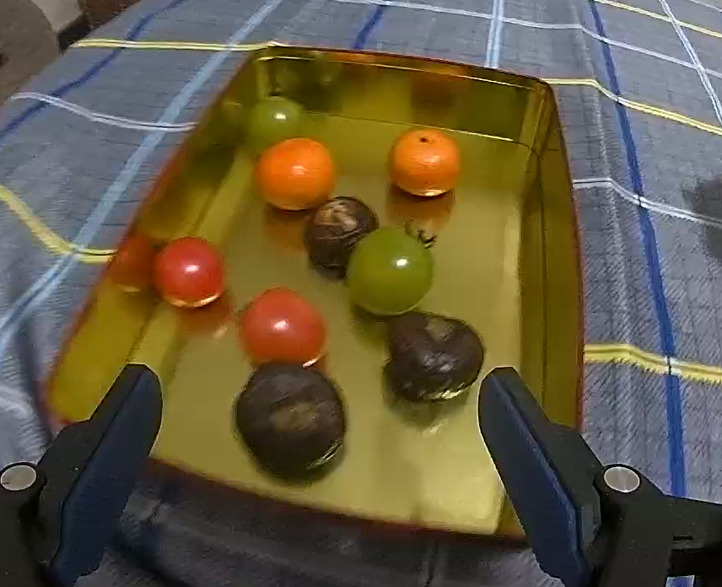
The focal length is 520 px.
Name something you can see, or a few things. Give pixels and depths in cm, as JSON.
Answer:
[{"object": "gold tin tray", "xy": [561, 254], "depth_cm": 21.4}]

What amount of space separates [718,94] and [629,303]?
0.287 meters

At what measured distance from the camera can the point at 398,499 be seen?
18.5 cm

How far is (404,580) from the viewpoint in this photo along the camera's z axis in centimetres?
16.5

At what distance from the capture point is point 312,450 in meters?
0.174

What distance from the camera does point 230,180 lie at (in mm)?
276

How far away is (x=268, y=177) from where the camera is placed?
242mm

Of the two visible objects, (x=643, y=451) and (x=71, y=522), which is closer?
(x=71, y=522)

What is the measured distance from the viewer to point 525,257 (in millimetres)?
251

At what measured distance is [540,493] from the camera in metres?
0.082

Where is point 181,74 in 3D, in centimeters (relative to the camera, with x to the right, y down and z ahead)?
(-13.5, -16.4, 34.8)

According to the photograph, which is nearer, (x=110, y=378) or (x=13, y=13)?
(x=110, y=378)

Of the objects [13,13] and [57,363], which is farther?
[13,13]

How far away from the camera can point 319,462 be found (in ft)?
0.589

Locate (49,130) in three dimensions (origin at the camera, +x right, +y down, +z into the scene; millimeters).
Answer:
(-211, -107, 292)

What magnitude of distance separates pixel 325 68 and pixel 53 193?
18.1 cm

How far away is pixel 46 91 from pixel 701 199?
473 mm

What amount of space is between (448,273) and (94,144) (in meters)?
0.241
